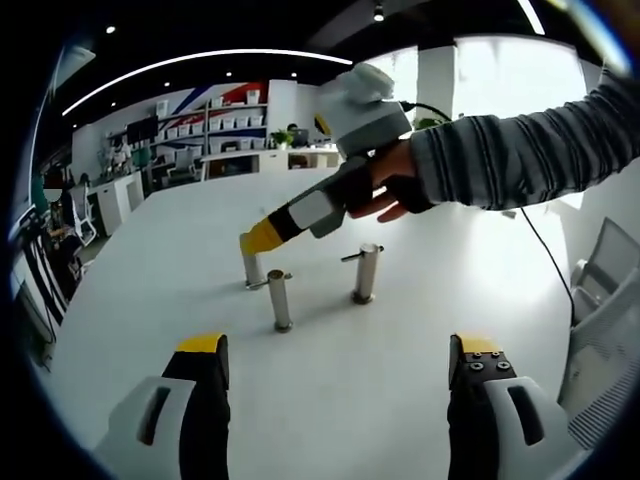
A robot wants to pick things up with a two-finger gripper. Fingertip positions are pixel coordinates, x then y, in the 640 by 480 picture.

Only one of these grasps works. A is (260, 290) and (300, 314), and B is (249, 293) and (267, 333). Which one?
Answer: A

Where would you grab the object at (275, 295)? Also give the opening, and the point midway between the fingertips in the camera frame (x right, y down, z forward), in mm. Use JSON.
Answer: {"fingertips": [[261, 289], [300, 315]], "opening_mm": 51, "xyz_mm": [-48, 50, 177]}

